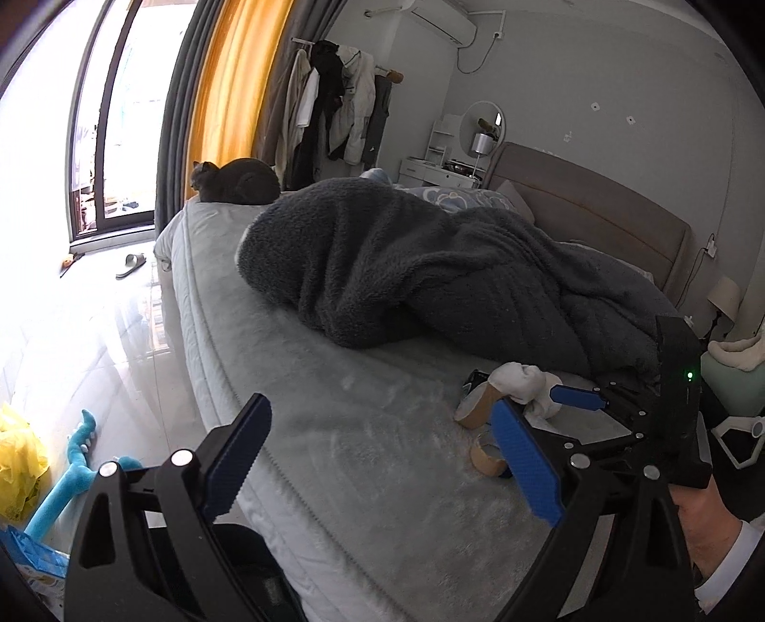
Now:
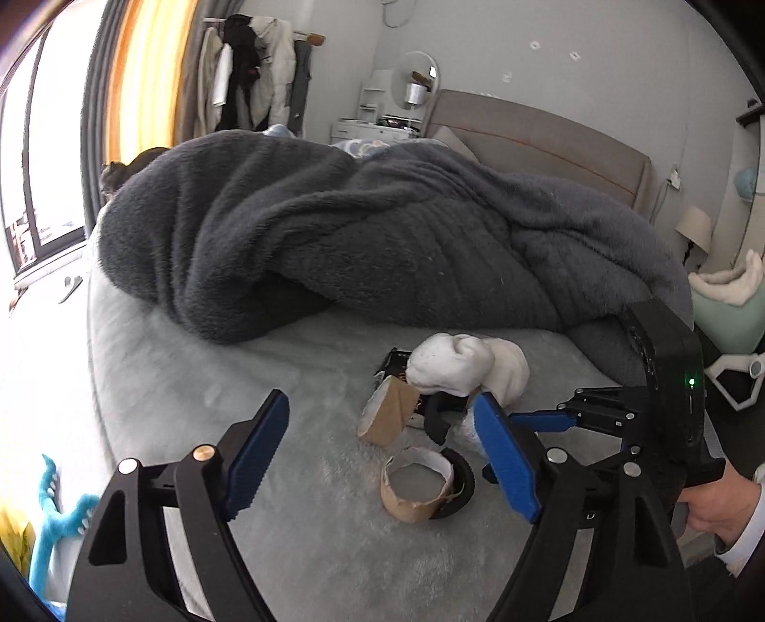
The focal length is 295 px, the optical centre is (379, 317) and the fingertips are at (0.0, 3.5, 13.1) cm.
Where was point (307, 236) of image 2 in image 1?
[436, 282]
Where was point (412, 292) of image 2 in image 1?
[494, 332]
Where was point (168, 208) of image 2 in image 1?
[325, 235]
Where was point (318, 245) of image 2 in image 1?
[442, 290]
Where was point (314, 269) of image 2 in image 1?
[437, 306]
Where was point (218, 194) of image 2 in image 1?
[368, 235]
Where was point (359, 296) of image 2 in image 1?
[460, 329]
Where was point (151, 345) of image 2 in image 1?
[284, 338]
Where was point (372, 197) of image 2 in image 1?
[475, 259]
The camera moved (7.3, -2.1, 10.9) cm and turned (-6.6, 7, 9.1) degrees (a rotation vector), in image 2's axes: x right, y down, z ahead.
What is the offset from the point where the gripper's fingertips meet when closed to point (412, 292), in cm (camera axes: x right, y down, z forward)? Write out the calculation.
Match in image 1: (494, 332)
Lens distortion: too large to triangulate
Depth ≈ 29.3 cm
Right of the camera = (x - centre x) * depth / focal length = (412 - 379) * 29.3 / 295 = 3.3 cm
Down from the camera = (y - centre y) * depth / focal length = (292 - 317) * 29.3 / 295 = -2.5 cm
From the fingertips = (right, down, depth) - fingertips = (3.3, -2.5, 29.3) - (0.0, 3.5, 13.1) = (3.3, -6.0, 16.2) cm
Would the fingertips close on that exact spot? no
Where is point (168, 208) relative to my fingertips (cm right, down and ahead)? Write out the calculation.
Match in image 1: (325, 235)
Lens distortion: too large to triangulate
Depth ≈ 20.7 cm
Right of the camera ≈ -19.6 cm
Down from the camera ≈ -10.0 cm
From the fingertips = (right, down, depth) - fingertips = (-19.6, -10.0, 20.7) - (0.0, 3.5, 13.1) = (-19.6, -13.5, 7.6) cm
Would the fingertips close on that exact spot? no
